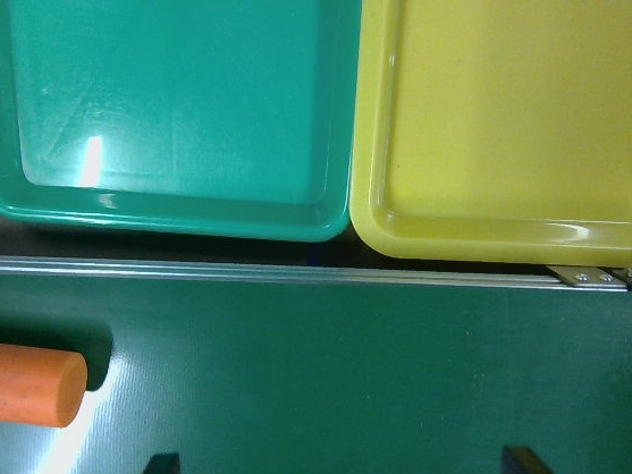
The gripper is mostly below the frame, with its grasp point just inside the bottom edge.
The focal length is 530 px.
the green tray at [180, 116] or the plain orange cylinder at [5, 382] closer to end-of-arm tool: The plain orange cylinder
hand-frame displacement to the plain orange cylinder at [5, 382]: 7.1 inches to the left, then 0.8 inches down, then 5.5 inches forward
